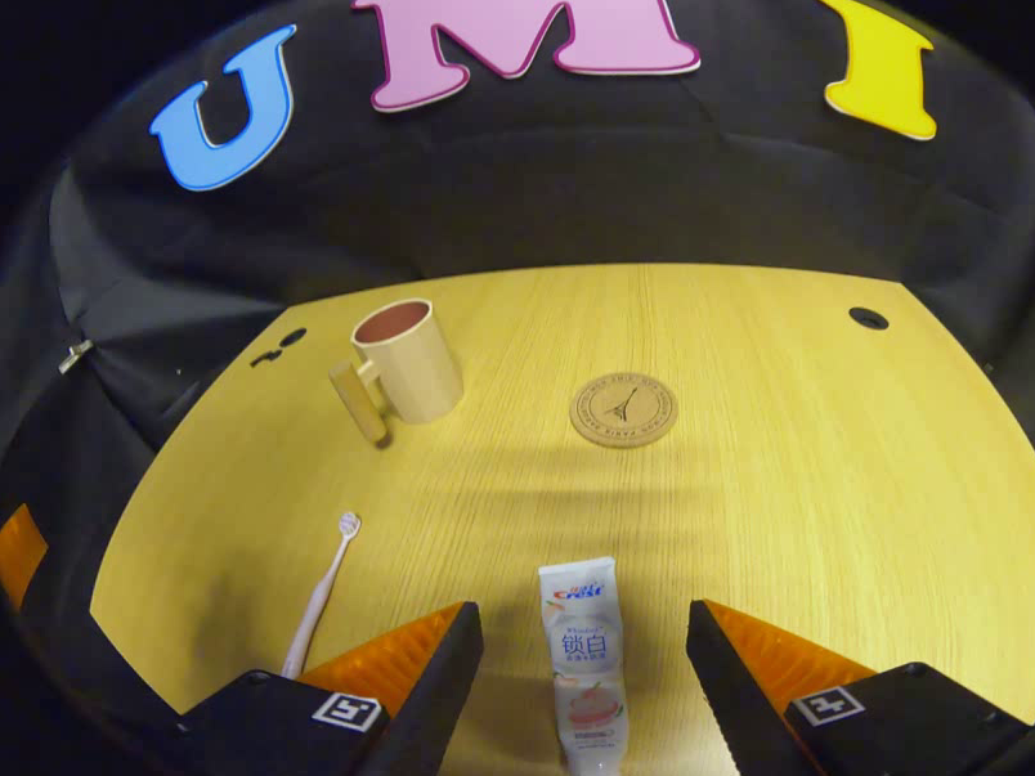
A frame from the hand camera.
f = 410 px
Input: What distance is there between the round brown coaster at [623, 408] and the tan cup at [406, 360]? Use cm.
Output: 19.7 cm
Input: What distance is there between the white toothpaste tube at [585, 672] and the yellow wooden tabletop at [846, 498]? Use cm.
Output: 23.1 cm
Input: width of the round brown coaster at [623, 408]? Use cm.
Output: 9.3 cm
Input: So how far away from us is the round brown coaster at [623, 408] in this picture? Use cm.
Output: 36.3 cm
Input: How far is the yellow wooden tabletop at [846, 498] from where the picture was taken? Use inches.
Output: 10.4 in
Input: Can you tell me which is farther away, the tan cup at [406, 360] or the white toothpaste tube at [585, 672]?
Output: The tan cup
